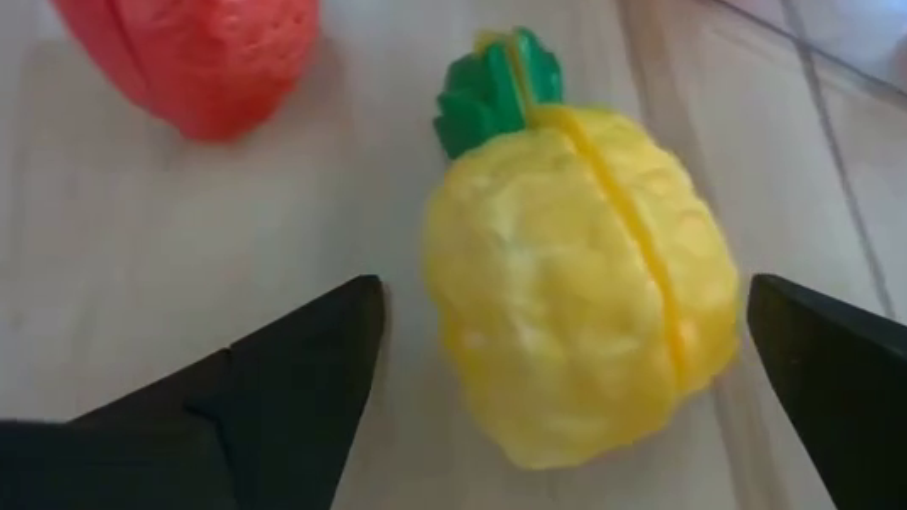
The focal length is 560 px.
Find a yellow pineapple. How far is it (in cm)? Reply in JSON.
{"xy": [573, 309], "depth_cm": 7.2}
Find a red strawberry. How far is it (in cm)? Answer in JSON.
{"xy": [177, 12], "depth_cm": 8.7}
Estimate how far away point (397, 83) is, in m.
0.126
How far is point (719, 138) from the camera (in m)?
0.130
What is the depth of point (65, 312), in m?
0.106
